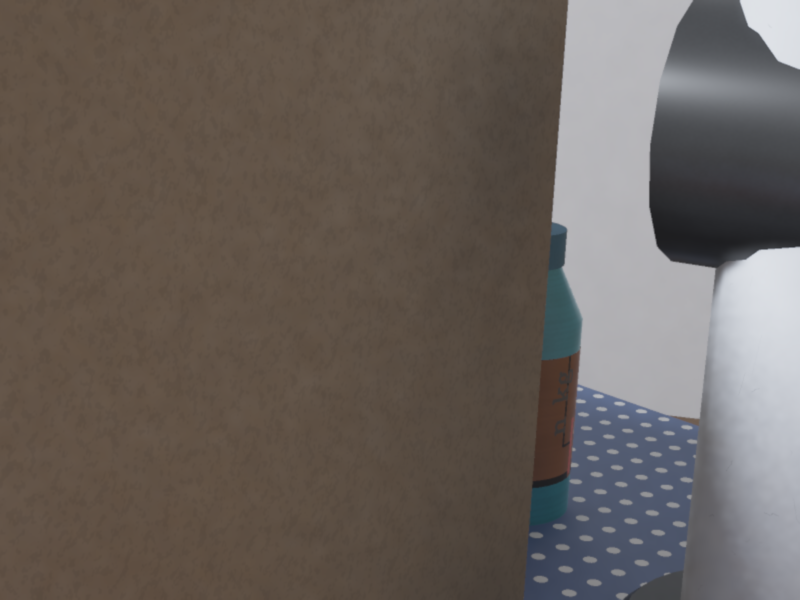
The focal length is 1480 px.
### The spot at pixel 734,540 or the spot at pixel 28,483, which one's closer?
The spot at pixel 28,483

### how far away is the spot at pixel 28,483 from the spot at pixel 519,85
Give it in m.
0.195 m

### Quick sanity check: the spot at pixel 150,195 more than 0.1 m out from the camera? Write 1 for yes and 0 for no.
1

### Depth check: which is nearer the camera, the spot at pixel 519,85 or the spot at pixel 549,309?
The spot at pixel 519,85

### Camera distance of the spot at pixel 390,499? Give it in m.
0.387 m

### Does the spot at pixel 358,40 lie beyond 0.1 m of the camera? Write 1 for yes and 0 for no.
1

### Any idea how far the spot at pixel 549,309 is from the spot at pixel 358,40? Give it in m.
0.216 m

